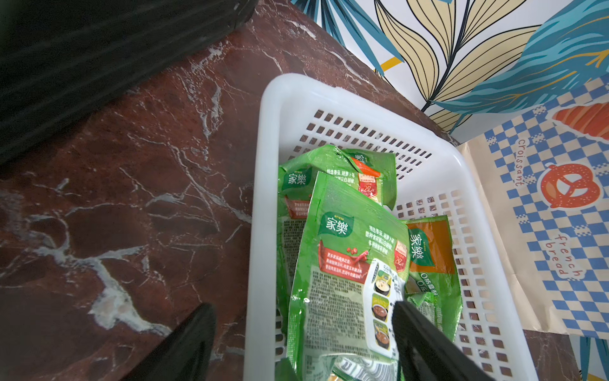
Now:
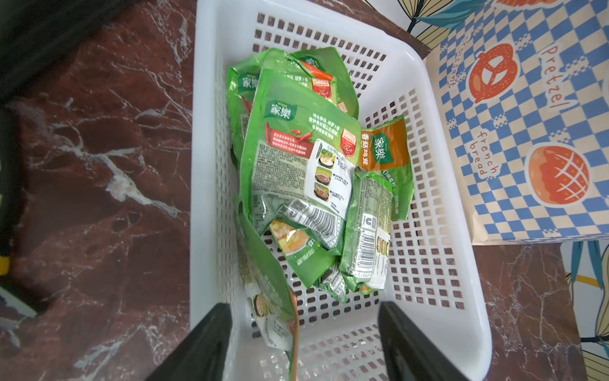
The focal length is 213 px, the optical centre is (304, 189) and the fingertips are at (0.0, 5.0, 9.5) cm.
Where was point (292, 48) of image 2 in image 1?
[341, 141]
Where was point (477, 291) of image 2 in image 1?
out of view
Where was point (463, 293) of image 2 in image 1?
out of view
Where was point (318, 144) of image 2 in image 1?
[374, 264]
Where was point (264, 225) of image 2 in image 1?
out of view
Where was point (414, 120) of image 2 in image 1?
[458, 223]
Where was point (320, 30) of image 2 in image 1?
[375, 129]
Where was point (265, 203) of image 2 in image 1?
[321, 368]
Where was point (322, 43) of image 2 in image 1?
[374, 139]
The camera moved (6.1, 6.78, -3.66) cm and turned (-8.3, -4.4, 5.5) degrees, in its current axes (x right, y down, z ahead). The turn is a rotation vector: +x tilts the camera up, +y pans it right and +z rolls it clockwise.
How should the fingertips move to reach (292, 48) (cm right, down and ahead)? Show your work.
Same point in image 1: (341, 141)
Lens distortion: small
Without the rotation = (341, 141) rotated by (8.3, 4.4, -5.5) degrees = (354, 102)
Disparity in x = 354 − 292 = 62 px
Pixels from centre = 354 − 304 = 50 px
Depth = (focal length × move right − pixels from centre × move ahead) ÷ disparity = (213 × 6.1 − 50 × (-3.66)) ÷ 62 = (1299.3 − (-183)) ÷ 62 = 1482.3 ÷ 62 = 23.9 cm
Right of the camera ≈ -1.3 cm
Down from the camera ≈ -14.9 cm
From the fingertips = (right, down, depth) − fingertips = (-1.3, -14.9, 23.9) − (0.0, 5.0, 9.5) = (-1.3, -19.9, 14.4) cm
Between the fingers? no
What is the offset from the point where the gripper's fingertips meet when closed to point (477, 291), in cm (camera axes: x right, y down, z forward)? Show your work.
Same point in image 1: out of view, so can't triangulate
Estimated depth ≈ 21.7 cm
Right of the camera ≈ 17.7 cm
Down from the camera ≈ 9.7 cm
From the fingertips = (right, down, depth) − fingertips = (17.7, 9.7, 21.7) − (0.0, 5.0, 9.5) = (17.7, 4.7, 12.2) cm
Between the fingers? no
